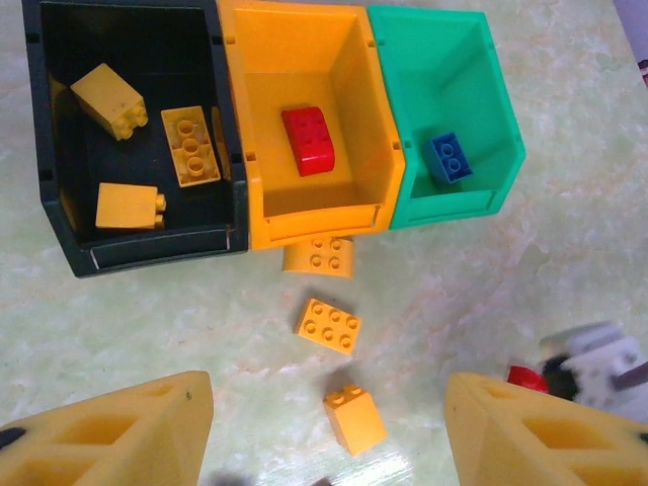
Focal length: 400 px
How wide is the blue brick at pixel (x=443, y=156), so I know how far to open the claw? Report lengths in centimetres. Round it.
4 cm
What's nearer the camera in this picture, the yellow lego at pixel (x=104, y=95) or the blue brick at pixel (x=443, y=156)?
the yellow lego
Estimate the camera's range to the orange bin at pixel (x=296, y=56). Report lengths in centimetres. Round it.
35 cm
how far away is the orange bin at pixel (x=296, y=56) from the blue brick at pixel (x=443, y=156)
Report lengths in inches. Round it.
7 in
